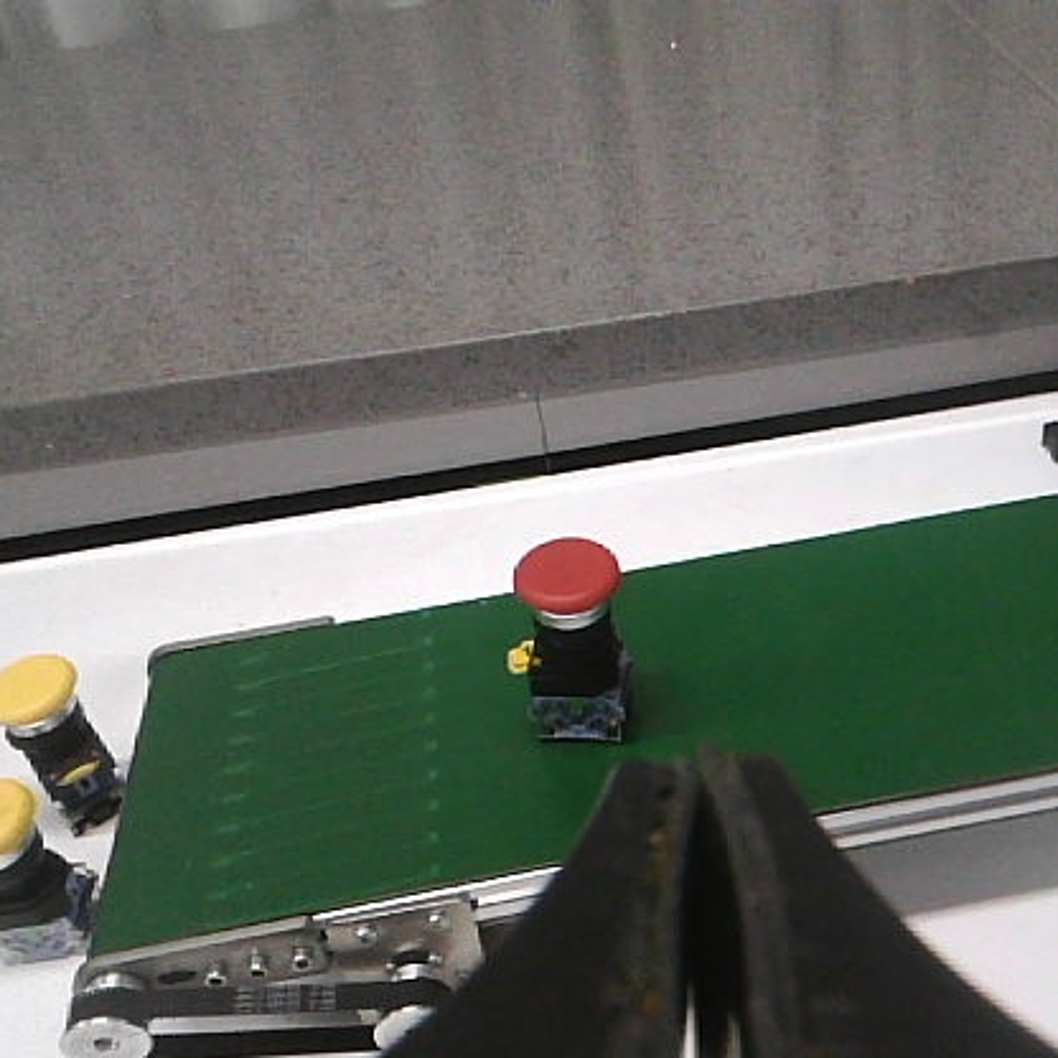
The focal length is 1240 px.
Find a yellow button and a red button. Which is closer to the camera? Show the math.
Yellow button: at (29, 687), depth ≈ 51.5 cm
Red button: at (570, 573), depth ≈ 43.1 cm
Comparison: 43.1 < 51.5
Closer to the camera: red button
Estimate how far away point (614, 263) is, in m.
0.712
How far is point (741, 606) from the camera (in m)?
0.525
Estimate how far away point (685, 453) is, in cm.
72.8
